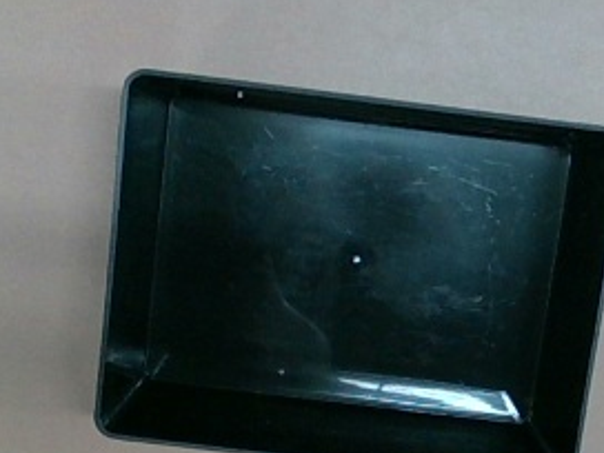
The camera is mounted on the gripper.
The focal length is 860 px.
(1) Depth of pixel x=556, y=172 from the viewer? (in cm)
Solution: 63.7 centimetres.
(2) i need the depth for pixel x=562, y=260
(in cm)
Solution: 62.9 centimetres.
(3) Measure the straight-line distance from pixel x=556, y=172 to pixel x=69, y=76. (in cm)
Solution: 37.0 centimetres.
